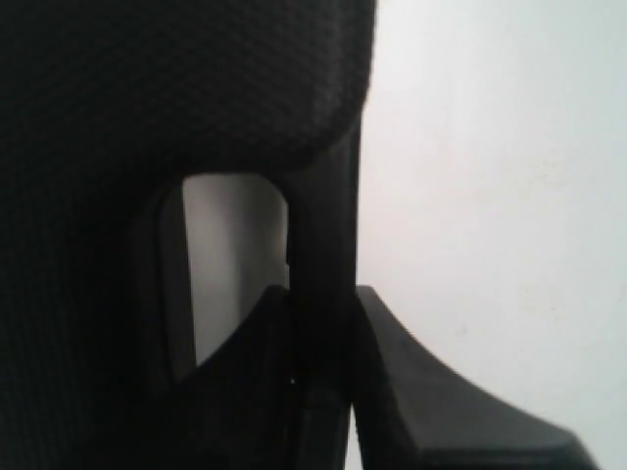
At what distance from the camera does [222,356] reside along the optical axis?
0.082 m

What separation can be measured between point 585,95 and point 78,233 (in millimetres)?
150

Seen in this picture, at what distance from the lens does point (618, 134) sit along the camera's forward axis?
0.527 feet

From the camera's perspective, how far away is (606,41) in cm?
14.8

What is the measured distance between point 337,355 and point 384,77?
8.8 cm

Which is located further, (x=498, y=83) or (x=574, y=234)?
(x=574, y=234)

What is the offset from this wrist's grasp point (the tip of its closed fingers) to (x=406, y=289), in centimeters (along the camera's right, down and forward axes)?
(3.1, -0.8, 4.8)

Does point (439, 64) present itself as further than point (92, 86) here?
Yes

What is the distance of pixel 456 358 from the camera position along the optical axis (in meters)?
0.182

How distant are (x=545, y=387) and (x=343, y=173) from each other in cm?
15.7

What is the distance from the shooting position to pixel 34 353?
84mm

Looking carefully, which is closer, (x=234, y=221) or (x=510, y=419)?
(x=510, y=419)

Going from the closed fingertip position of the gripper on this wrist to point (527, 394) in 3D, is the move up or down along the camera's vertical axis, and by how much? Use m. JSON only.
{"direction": "down", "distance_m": 0.038}

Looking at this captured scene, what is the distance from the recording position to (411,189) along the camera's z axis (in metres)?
0.155

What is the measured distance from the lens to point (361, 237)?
0.517 ft

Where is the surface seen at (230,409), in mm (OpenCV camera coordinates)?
(-11, 26, 64)

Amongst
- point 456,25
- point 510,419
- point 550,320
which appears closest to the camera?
point 510,419

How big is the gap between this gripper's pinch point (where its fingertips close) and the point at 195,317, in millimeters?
53

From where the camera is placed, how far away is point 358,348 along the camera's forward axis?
3.36 inches

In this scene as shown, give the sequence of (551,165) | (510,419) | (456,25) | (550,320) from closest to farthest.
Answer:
(510,419)
(456,25)
(551,165)
(550,320)

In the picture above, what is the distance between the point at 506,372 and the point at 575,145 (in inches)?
3.54

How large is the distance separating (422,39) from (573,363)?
0.142 m

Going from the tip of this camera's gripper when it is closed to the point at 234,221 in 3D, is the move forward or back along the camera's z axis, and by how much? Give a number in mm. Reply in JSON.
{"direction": "forward", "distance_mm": 27}

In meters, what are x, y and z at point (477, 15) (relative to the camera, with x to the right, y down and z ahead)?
(0.047, -0.057, 0.139)

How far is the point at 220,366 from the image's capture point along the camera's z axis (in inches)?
3.11

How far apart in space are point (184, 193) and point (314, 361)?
0.222 ft

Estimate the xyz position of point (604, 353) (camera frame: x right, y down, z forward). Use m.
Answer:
(0.117, 0.056, 0.195)
